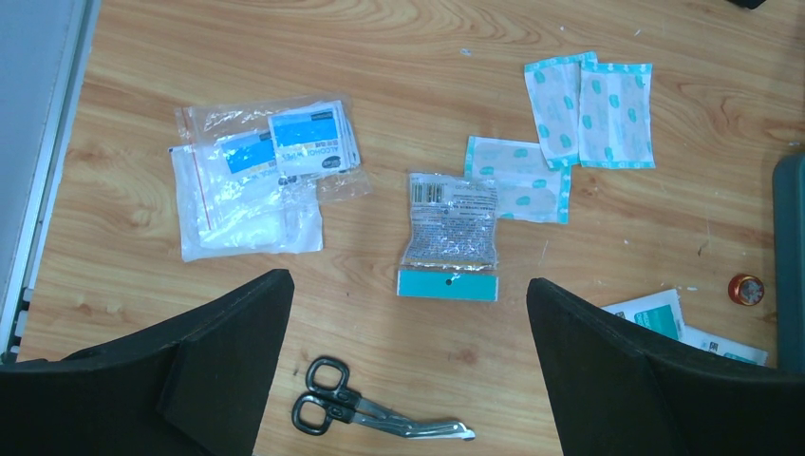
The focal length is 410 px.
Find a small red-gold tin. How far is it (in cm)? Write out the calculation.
Position in the image: (747, 290)
Opposite edges: (729, 285), (763, 294)
Size in the image = √((763 − 729)² + (294 − 285)²) = 35 px
Actual size ≈ 2.9 cm
Depth = focal length × actual size ÷ size in the image = 410 × 2.9 ÷ 35 = 34.0 cm
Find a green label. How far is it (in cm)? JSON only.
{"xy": [655, 318], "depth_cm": 33.2}
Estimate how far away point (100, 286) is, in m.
0.318
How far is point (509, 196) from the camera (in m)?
0.332
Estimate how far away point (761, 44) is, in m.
0.342
